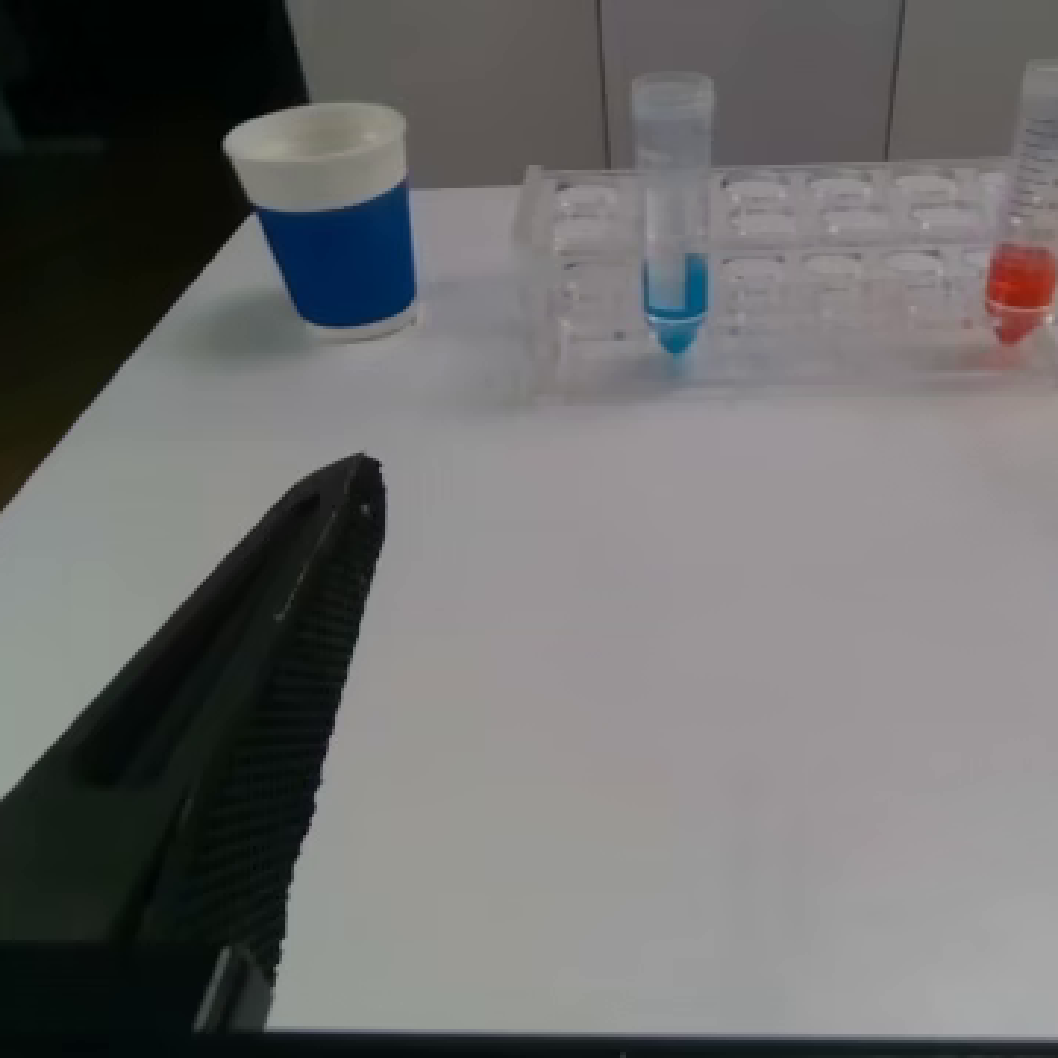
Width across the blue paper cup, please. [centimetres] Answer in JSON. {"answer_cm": 6.2}
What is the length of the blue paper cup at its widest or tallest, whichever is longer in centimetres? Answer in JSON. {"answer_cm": 10.9}
